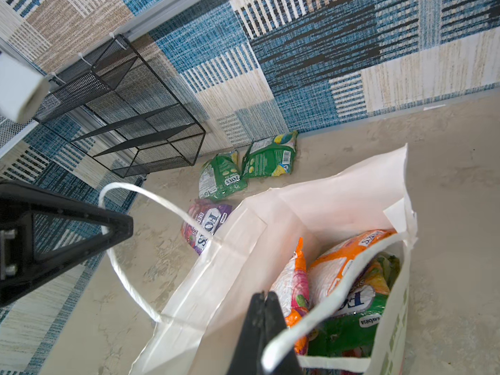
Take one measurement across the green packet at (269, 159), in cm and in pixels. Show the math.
Actual span ≈ 10.5 cm
Edges: (268, 137), (271, 176)
Span in pixels = √((271 − 268)² + (176 − 137)²) = 39 px
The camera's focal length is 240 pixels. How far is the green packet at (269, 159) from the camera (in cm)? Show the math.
Depth = focal length × actual span ÷ span in pixels = 240 × 10.5 ÷ 39 = 64.6 cm
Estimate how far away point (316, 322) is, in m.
0.082
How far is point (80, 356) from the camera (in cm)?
54.8
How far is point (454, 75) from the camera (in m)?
0.492
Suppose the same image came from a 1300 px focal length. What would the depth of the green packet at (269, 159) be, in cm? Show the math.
Depth = focal length × actual span ÷ span in pixels = 1300 × 10.5 ÷ 39 = 350.0 cm
